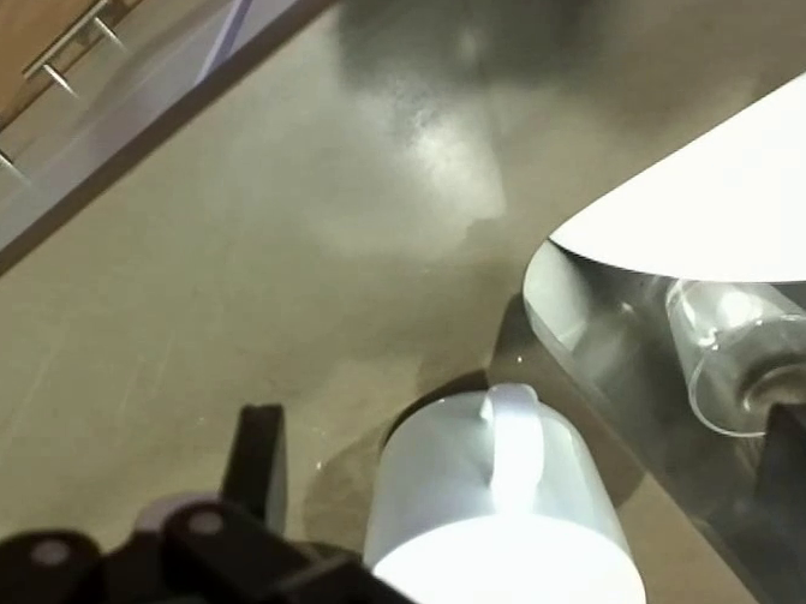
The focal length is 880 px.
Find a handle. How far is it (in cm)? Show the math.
Position in the image: (509, 408)
Opposite edges: (509, 383), (521, 506)
Apparent size = sqrt((521 - 509)^2 + (506 - 383)^2) = 124 px
Physical size: about 3.6 cm
Distance from the camera = focal length * physical size / apparent size = 880 * 3.6 / 124 = 25.5 cm
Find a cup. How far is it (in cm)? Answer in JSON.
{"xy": [760, 354], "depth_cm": 45.9}
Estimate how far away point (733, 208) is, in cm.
36.9
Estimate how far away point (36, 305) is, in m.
0.30
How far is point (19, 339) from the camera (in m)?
0.31
